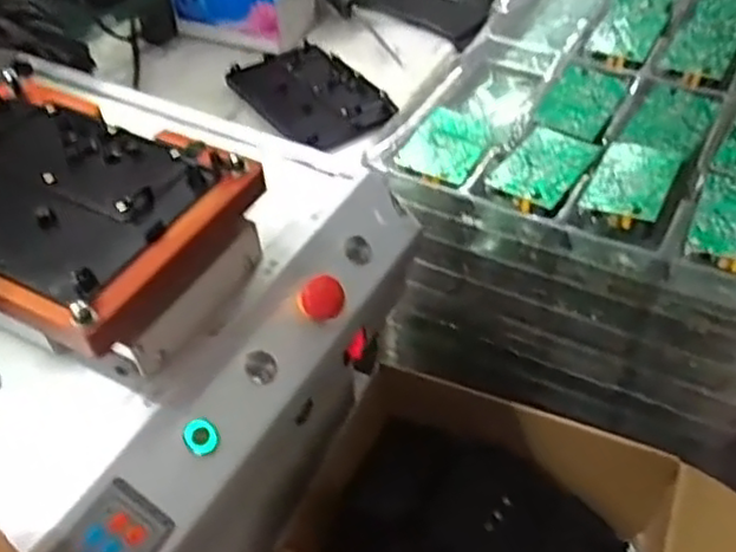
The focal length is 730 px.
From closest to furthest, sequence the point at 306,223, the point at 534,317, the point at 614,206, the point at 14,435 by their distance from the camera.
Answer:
the point at 14,435 < the point at 306,223 < the point at 614,206 < the point at 534,317

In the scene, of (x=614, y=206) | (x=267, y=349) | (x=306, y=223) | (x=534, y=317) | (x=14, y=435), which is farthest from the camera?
(x=534, y=317)

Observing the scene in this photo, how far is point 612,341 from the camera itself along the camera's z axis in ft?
2.029

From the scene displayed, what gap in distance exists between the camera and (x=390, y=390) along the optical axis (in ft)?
2.458

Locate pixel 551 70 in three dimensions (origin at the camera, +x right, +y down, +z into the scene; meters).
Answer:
(0.179, -0.195, 0.742)

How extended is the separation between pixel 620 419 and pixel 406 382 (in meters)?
0.210

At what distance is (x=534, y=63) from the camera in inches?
29.59

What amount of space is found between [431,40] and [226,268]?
57.5 cm

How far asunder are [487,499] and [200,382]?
380mm

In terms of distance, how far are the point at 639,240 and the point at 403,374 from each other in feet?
0.881

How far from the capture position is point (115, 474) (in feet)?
1.273

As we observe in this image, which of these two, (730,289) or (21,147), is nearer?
(21,147)

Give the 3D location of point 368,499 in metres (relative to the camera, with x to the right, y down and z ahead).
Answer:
(0.000, 0.219, 0.688)

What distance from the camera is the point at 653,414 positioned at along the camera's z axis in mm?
648

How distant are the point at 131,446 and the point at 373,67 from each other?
0.630 m

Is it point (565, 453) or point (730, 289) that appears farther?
point (565, 453)

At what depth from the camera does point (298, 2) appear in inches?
36.78

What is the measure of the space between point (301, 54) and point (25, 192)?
53.3 centimetres

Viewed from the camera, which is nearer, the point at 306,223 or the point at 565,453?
the point at 306,223

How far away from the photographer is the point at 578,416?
2.298ft

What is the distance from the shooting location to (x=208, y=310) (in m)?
0.453

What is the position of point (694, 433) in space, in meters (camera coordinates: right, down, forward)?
(0.296, 0.144, 0.644)

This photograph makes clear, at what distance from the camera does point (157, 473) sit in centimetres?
40.1
